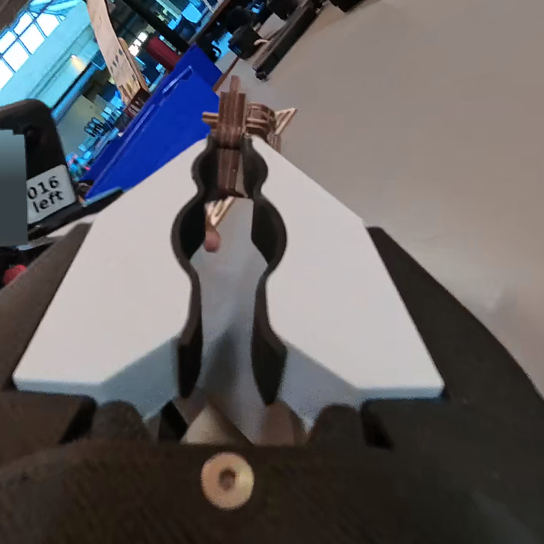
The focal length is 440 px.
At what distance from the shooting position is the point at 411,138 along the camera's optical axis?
271 millimetres

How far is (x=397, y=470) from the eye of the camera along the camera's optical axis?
0.06 metres

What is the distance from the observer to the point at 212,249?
348 millimetres

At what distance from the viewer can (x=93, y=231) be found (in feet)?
0.29

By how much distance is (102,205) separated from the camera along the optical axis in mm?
281

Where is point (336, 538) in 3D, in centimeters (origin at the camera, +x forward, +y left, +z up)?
(5.4, -0.6, -2.6)

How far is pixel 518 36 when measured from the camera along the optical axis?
9.47 inches

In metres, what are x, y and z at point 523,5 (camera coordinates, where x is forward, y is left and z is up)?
(0.251, -0.152, 0.164)

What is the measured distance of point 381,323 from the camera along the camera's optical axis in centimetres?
7.8

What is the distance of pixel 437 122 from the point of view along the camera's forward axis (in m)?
0.26

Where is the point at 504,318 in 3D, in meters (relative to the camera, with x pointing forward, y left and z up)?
(0.173, -0.082, -0.012)

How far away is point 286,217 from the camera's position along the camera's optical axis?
96mm
